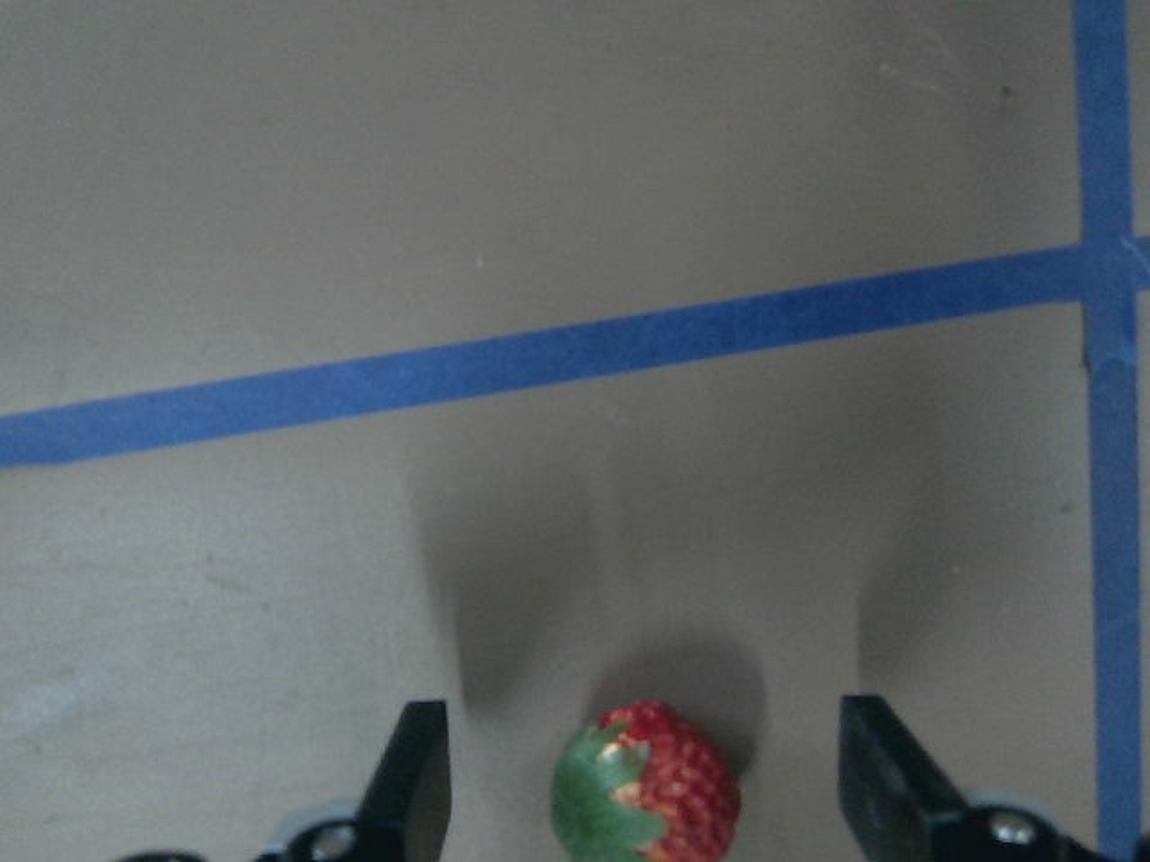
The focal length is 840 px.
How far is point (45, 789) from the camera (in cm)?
15.9
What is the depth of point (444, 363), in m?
0.150
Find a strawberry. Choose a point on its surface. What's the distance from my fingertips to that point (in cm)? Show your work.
Where the fingertips would meet: pixel (641, 733), depth ≈ 16.0 cm
Strawberry: pixel (644, 789), depth ≈ 14.0 cm
Ahead = object depth - fingertip depth = 14.0 - 16.0 = -2.0 cm
Right of the fingertips ≈ -0.1 cm
Down from the fingertips ≈ 0.2 cm
Distance = sqrt(ahead^2 + right^2 + down^2) = sqrt((-2.0)^2 + (-0.1)^2 + 0.2^2) = 2.0 cm
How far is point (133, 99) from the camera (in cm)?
13.8
